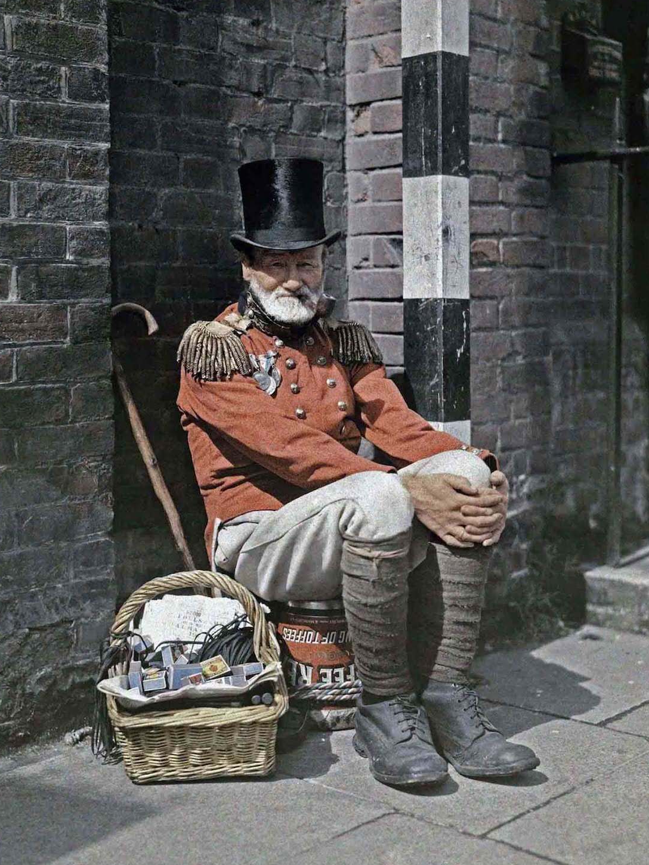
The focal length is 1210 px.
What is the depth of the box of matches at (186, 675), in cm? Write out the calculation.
Edges: (167, 677), (202, 677)
Physical span ~ 10.5 cm
Apparent span = 202 - 167 = 35 px
Depth = focal length * physical span / apparent span = 1210 * 10.5 / 35 = 363.0 cm
